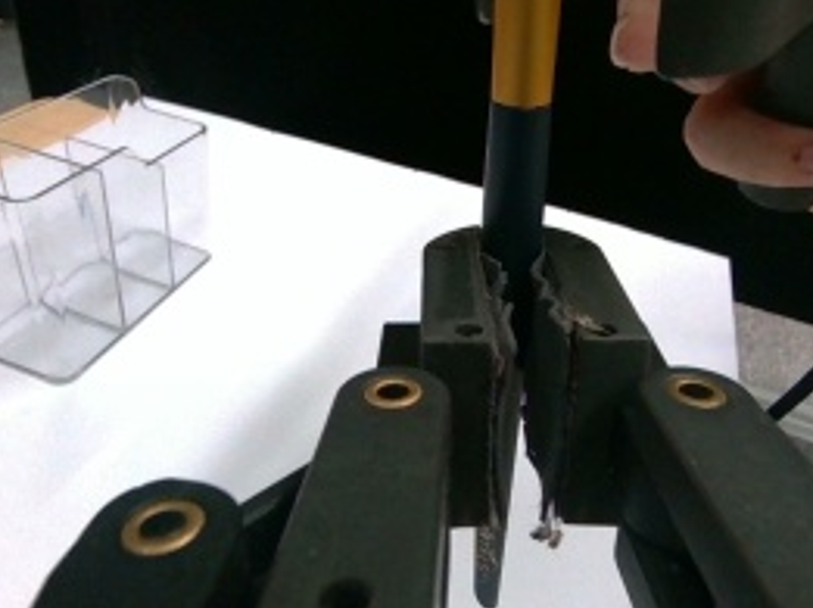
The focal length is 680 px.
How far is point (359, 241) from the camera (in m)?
0.457
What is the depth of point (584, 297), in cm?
8.5
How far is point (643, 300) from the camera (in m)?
0.449
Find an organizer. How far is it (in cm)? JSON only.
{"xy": [63, 194], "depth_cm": 28.3}
